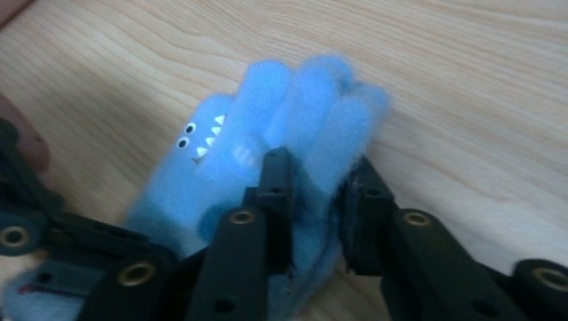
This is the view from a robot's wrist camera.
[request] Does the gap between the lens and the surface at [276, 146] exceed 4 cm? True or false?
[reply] True.
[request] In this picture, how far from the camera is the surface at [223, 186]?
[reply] Approx. 9.1 cm.
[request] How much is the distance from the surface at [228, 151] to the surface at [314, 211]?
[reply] Approx. 3.3 cm.
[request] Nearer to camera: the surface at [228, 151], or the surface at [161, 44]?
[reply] The surface at [228, 151].
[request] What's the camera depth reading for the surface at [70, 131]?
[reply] Approx. 14.9 cm.
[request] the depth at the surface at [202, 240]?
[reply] Approx. 9.0 cm.
